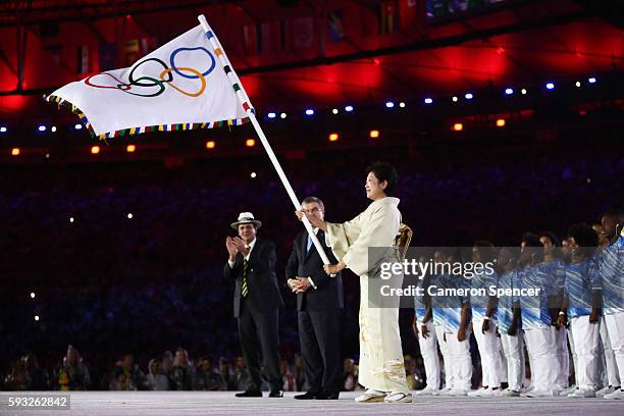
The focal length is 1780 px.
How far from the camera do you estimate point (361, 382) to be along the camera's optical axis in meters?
11.2

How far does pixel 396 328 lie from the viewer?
1133 centimetres

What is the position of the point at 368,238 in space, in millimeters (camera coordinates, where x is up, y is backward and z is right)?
(-190, -11234, 358)

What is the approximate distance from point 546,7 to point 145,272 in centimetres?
937

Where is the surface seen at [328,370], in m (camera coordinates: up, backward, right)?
(-1.27, -13.89, 0.13)

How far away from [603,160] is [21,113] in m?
11.4

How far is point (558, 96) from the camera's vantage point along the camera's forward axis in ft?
100

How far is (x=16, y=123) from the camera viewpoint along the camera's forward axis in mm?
34781

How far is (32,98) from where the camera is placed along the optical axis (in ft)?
116

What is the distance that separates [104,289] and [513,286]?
18.6 metres

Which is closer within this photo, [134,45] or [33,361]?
[33,361]

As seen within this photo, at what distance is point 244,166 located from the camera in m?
39.2

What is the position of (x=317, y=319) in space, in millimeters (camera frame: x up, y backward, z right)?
(-894, -14227, 45)

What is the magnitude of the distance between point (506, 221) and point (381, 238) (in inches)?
883

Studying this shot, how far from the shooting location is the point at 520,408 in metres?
9.54

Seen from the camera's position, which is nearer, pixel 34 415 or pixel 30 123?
pixel 34 415

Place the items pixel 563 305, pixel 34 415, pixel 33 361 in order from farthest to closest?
pixel 33 361 → pixel 563 305 → pixel 34 415

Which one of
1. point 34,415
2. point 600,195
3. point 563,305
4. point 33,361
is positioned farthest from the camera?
point 600,195

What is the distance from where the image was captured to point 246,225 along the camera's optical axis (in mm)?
16156

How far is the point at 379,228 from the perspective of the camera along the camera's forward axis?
11250mm

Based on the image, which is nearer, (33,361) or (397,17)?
(33,361)

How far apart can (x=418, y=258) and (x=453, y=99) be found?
14227mm

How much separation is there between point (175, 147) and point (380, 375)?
83.9 feet
